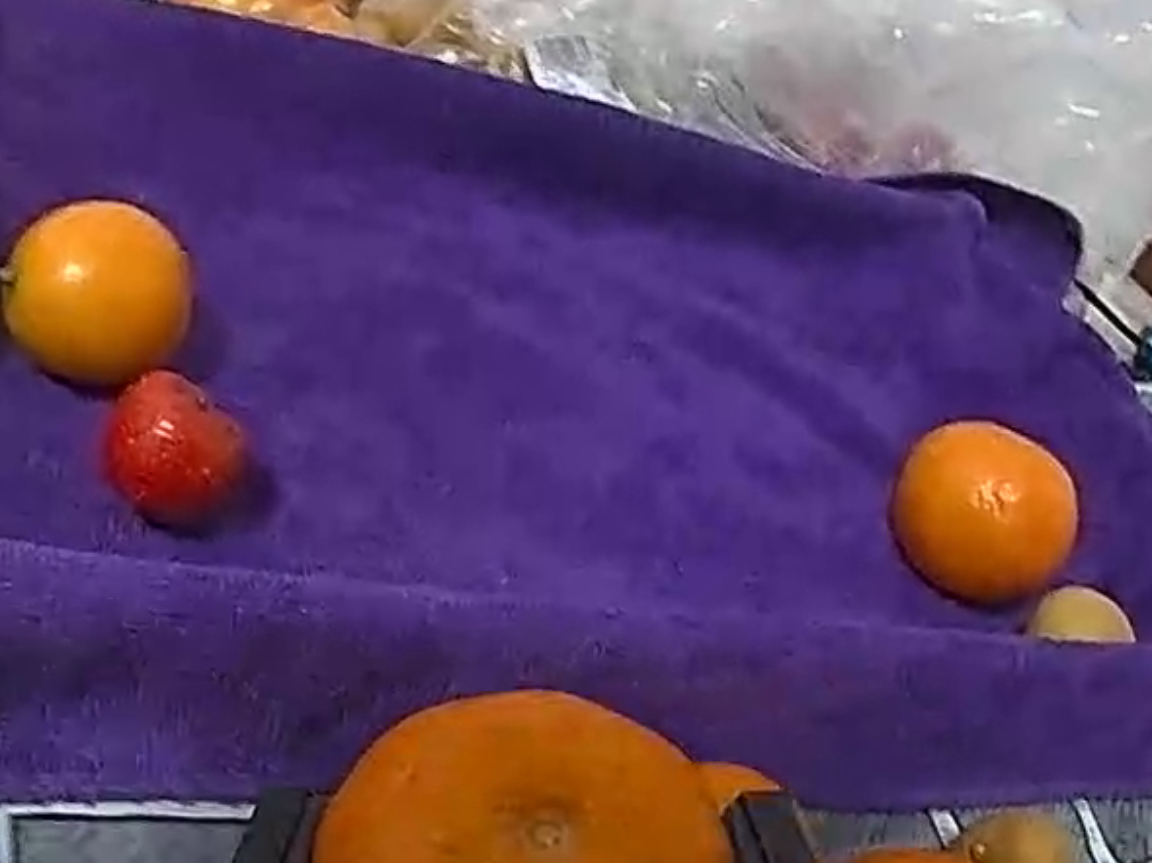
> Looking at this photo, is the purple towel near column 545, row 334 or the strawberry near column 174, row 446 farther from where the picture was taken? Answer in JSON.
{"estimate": "purple towel"}
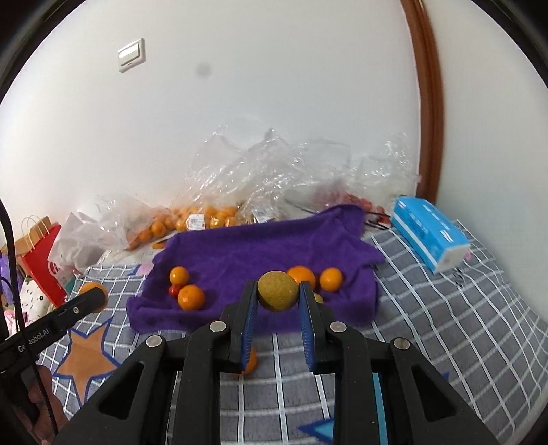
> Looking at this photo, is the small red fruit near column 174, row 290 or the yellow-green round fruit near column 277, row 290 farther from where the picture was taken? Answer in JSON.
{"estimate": "small red fruit"}
